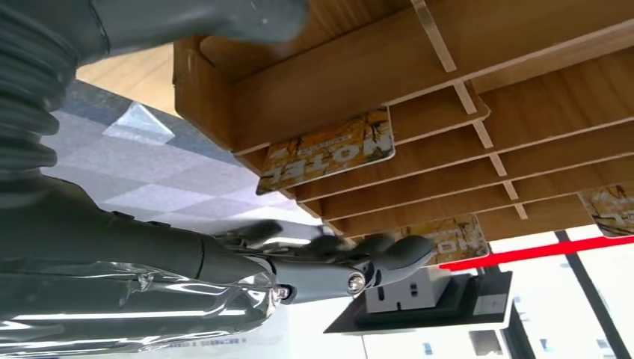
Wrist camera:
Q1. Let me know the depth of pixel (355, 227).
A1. Maybe 27.5 centimeters.

